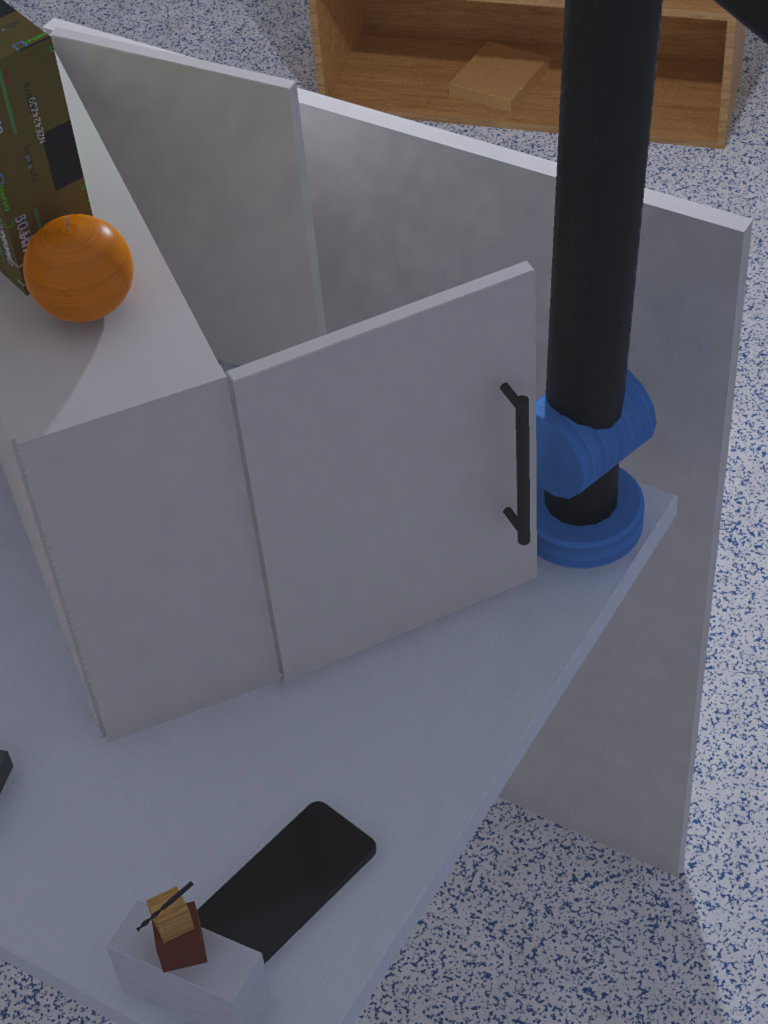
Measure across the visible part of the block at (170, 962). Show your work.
Real size ≈ 12.8 cm
Opposite edges: (112, 938), (266, 1004)
Size in pixels = √((266 − 112)² + (1004 − 938)²) = 168 px
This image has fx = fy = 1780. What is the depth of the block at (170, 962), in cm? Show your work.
Distance = focal length × real size / size in pixels = 1780 × 12.8 / 168 = 135.6 cm
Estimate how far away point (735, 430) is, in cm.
285.2
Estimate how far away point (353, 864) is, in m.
1.424
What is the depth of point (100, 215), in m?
1.441
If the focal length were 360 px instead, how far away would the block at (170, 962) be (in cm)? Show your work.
Distance = focal length × real size / size in pixels = 360 × 12.8 / 168 = 27.4 cm
